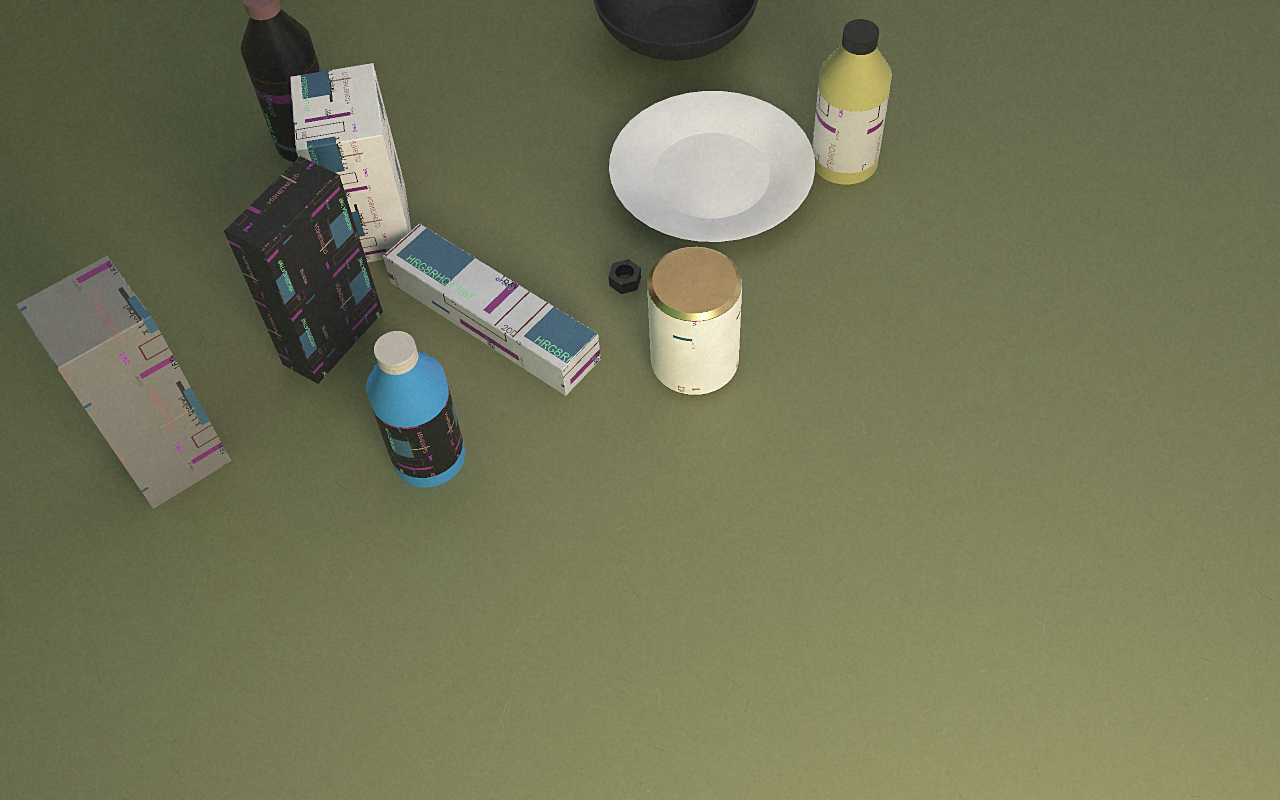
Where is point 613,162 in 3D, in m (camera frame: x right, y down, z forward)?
(-0.024, -0.220, 1.243)

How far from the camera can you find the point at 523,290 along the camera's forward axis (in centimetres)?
113.7

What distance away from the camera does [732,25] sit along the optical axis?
1350 millimetres

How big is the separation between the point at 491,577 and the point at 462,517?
0.194 feet

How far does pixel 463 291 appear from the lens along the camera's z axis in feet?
3.737

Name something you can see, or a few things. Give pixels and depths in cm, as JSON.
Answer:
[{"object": "plate", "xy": [712, 166], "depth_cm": 125.6}, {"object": "bottle", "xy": [273, 65], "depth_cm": 118.3}]

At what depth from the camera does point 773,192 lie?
48.46 inches

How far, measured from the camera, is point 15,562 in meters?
1.053

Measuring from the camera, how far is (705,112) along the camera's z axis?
1285mm

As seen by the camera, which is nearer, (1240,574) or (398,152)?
(1240,574)

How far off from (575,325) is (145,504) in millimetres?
375

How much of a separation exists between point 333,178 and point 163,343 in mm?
181

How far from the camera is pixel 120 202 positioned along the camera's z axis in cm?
126.2

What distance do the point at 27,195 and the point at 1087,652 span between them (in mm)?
1023

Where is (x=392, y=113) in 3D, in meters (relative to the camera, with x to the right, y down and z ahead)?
(-0.242, -0.280, 1.316)

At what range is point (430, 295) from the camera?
3.799 ft

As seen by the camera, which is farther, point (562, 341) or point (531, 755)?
point (562, 341)

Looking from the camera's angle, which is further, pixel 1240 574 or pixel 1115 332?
pixel 1115 332
